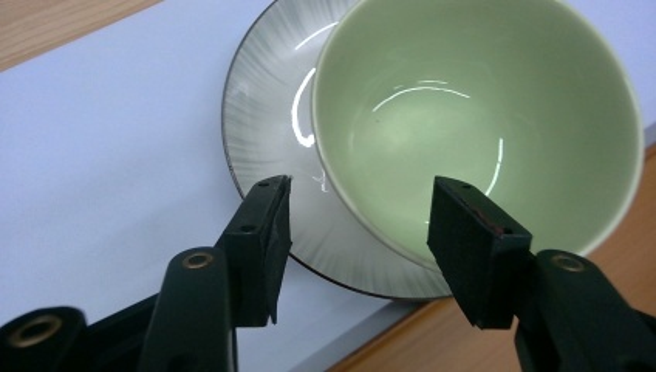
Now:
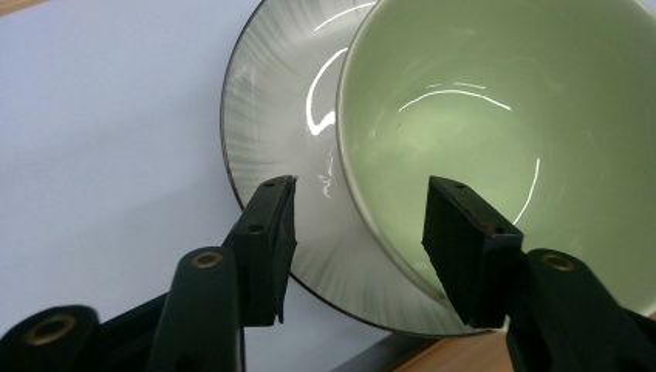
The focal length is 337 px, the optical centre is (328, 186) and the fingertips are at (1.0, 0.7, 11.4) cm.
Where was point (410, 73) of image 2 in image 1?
[382, 75]
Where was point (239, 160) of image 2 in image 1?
[239, 160]
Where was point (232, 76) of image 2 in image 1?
[230, 90]
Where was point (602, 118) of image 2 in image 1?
[548, 100]
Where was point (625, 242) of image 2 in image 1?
[574, 202]
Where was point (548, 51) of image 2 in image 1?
[496, 47]
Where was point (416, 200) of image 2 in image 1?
[398, 187]
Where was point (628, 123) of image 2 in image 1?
[568, 101]
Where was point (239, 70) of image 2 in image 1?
[235, 84]
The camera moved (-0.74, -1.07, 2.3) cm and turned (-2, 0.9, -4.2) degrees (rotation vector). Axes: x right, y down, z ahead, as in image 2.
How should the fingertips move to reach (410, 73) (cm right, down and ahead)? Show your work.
In image 1: (382, 75)
Lens distortion: small
Corrected for the turn = (382, 75) rotated by (2, -0.9, 4.2) degrees = (386, 66)
Disparity in x = 386 - 410 = -24 px
Pixels from centre = 386 - 328 = 58 px
Depth = (focal length * move right - pixels from centre * move ahead) / disparity = (337 * (-0.74) - 58 * 2.3) / (-24) = (-249.38 - 133.4) / (-24) = -382.78 / (-24) = 15.9 cm
Right of the camera = (x - centre x) * depth / focal length = (410 - 328) * 15.9 / 337 = 3.9 cm
Down from the camera = (y - centre y) * depth / focal length = (73 - 186) * 15.9 / 337 = -5.3 cm
From the fingertips = (right, down, depth) - fingertips = (3.9, -5.3, 15.9) - (1.0, 0.7, 11.4) = (2.9, -6.0, 4.5) cm
If I closed now, would that point be between the fingertips? no
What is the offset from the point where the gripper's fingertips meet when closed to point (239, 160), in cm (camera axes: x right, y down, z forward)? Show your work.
In image 1: (239, 160)
Lens distortion: small
Corrected for the turn = (239, 160) rotated by (2, -0.9, 4.2) degrees = (236, 141)
Disparity in y = 141 - 160 = -19 px
Pixels from centre = 141 - 186 = -45 px
Depth = (focal length * move down - pixels from centre * move ahead) / disparity = (337 * (-1.07) - (-45) * 2.3) / (-19) = (-360.59 - (-103.5)) / (-19) = -257.09 / (-19) = 13.5 cm
Right of the camera = (x - centre x) * depth / focal length = (239 - 328) * 13.5 / 337 = -3.6 cm
Down from the camera = (y - centre y) * depth / focal length = (160 - 186) * 13.5 / 337 = -1.0 cm
From the fingertips = (right, down, depth) - fingertips = (-3.6, -1.0, 13.5) - (1.0, 0.7, 11.4) = (-4.6, -1.7, 2.1) cm
If I closed now, would that point be between the fingertips? no
